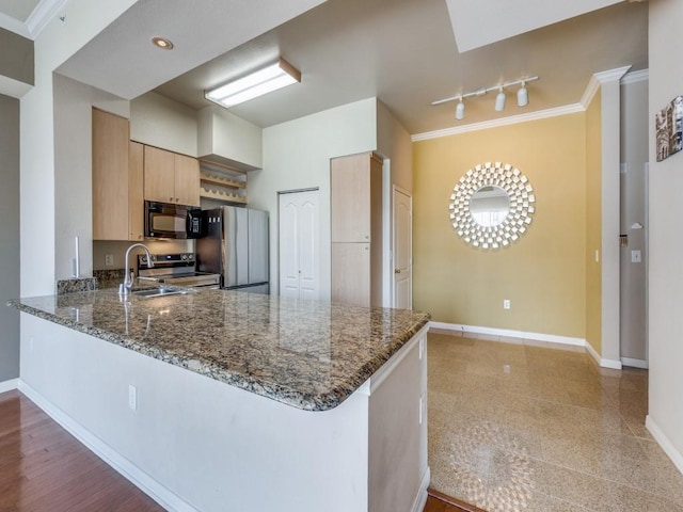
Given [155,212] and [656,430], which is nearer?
[656,430]

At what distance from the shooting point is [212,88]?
3.19m

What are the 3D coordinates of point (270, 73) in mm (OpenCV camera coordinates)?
(-659, -1699, 2850)

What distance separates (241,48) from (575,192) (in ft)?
13.1

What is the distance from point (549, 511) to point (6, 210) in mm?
4352

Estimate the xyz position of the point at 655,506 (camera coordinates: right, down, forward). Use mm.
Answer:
(1485, 1182, 1450)

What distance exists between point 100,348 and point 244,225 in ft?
7.65

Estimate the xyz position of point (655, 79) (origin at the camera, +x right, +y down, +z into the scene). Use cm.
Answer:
(193, -109, 189)

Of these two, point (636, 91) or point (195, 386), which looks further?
point (636, 91)

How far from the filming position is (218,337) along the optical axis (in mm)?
1158

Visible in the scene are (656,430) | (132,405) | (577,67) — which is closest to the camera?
(132,405)

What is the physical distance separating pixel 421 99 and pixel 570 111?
6.19ft

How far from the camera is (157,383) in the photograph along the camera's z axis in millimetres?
1429

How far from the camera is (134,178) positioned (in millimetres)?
3133

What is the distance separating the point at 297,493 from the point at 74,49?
9.48ft

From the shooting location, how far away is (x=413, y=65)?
2861 mm

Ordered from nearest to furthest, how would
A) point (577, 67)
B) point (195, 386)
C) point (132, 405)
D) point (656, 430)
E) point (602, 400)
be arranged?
point (195, 386), point (132, 405), point (656, 430), point (602, 400), point (577, 67)

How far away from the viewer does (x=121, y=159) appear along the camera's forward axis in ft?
9.36

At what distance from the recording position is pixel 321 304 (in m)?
1.84

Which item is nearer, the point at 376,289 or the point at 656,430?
the point at 656,430

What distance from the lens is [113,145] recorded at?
2.79 meters

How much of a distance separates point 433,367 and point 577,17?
3.14m

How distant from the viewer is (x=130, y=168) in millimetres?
3096
